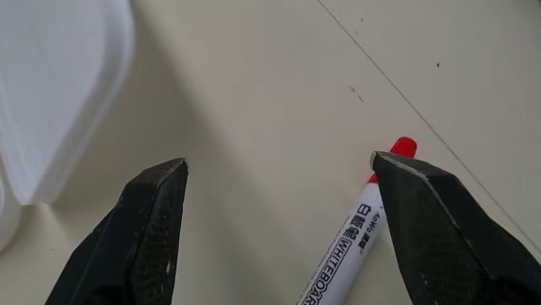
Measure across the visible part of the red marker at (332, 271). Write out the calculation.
Actual size ~ 1.4 cm
Endpoints: (320, 264), (352, 283)
Size in pixels = sqrt((352 - 320)**2 + (283 - 264)**2) = 37 px
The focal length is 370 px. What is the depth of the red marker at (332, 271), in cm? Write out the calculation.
Distance from the camera = focal length * actual size / size in pixels = 370 * 1.4 / 37 = 14.0 cm
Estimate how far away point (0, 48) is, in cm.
16.4
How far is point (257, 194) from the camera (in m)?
0.165
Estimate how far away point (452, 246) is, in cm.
6.6
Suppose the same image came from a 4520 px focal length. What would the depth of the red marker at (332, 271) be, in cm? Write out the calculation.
Distance from the camera = focal length * actual size / size in pixels = 4520 * 1.4 / 37 = 171.0 cm
